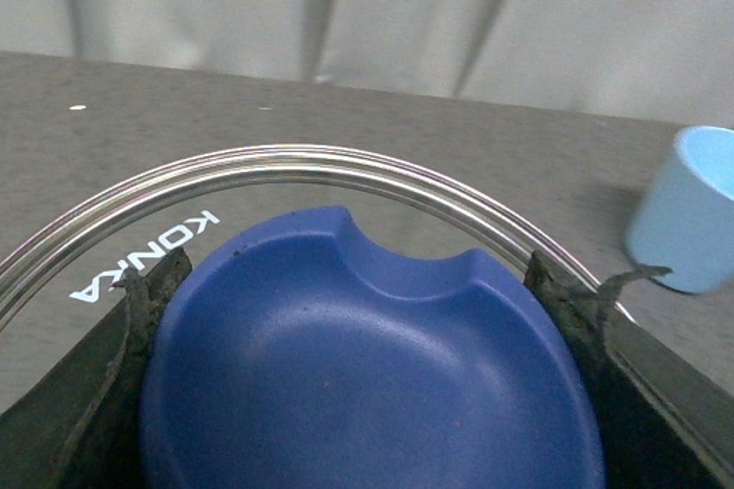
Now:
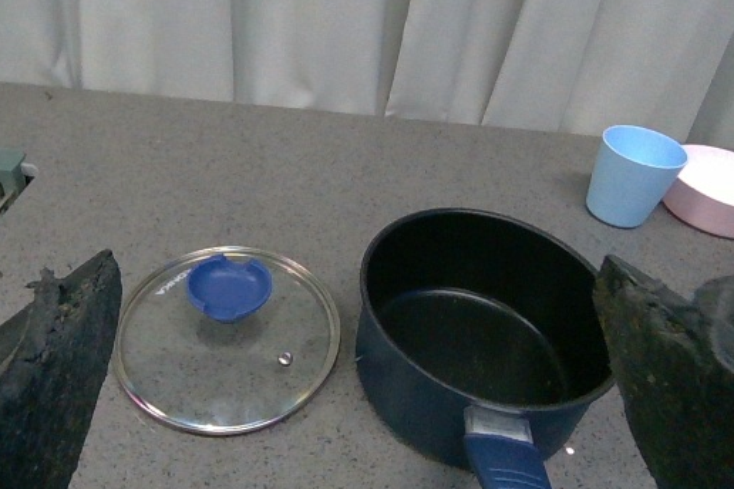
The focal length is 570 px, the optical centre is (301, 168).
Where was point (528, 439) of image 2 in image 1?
out of view
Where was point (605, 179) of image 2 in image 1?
[669, 216]
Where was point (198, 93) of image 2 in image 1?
[15, 41]
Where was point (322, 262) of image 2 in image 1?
hidden
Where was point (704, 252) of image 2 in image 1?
out of view
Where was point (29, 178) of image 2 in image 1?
out of view
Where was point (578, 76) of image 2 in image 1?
[608, 30]
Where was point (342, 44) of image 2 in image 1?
out of view
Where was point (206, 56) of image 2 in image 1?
out of view
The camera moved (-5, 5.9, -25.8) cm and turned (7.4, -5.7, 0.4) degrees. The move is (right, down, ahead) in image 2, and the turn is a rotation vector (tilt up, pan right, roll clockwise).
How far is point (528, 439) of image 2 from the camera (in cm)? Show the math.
Same point in image 1: out of view, so can't triangulate
Estimated depth: about 28.8 cm
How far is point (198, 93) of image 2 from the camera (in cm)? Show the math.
Same point in image 1: (15, 41)
Lens distortion: small
With the camera's turn undone = (15, 41) rotated by (-7.4, 5.7, -0.4) degrees = (87, 122)
Disparity in x = 87 - 198 = -111 px
Pixels from centre = 87 - 301 = -214 px
Depth = (focal length * move right - pixels from centre * move ahead) / disparity = (570 * (-5) - (-214) * (-25.8)) / (-111) = (-2850 - 5521.2) / (-111) = -8371.2 / (-111) = 75.4 cm
